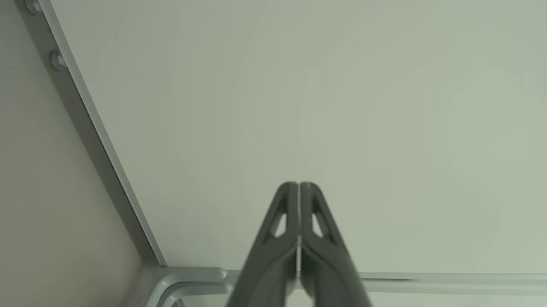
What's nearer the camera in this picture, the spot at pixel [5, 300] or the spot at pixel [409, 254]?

the spot at pixel [5, 300]

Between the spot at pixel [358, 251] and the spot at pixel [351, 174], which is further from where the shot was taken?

the spot at pixel [358, 251]

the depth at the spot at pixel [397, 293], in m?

0.854 meters

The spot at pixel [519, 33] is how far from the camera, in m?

0.493 meters

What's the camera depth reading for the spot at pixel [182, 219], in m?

0.810 meters

